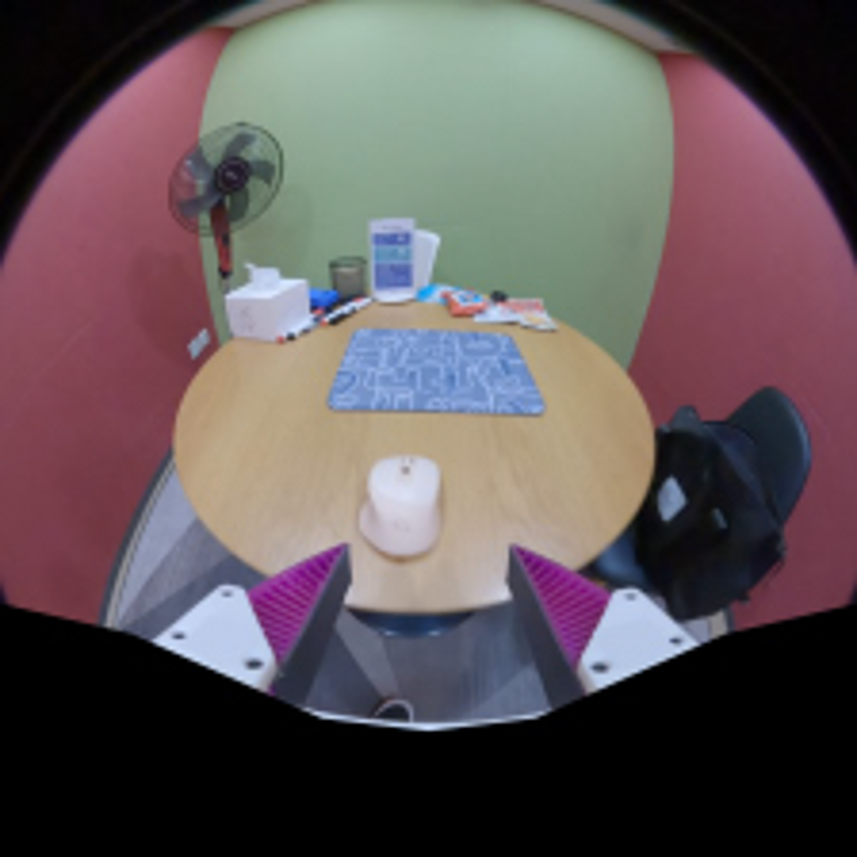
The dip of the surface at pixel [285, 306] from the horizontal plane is 88 degrees.
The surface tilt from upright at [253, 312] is 0 degrees.
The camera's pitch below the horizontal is 41 degrees.
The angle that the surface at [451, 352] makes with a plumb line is 90 degrees.
